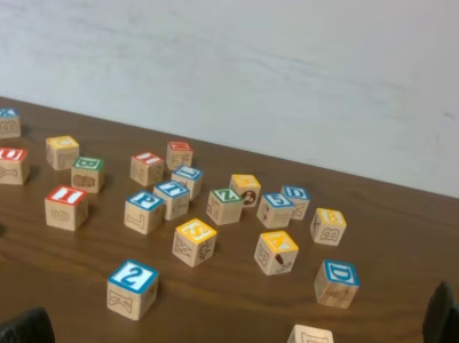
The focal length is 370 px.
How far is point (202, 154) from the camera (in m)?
0.567
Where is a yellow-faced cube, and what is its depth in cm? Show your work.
Pixel: (196, 236)
Opposite edges: (181, 260), (205, 224)
Span in the image = √((205 − 181)² + (260 − 224)²) = 43 px
Real span ≈ 4.2 cm
Distance = focal length × real span / span in the image = 370 × 4.2 / 43 = 36.1 cm
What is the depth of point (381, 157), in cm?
60.4
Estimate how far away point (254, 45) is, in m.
0.534
